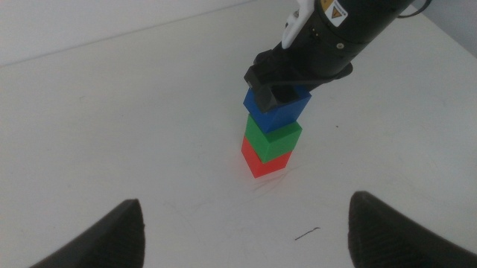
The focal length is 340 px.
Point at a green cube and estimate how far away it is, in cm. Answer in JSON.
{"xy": [273, 144], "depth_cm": 40.2}
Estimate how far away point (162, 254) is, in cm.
42.5
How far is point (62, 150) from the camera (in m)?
0.500
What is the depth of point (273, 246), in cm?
43.9
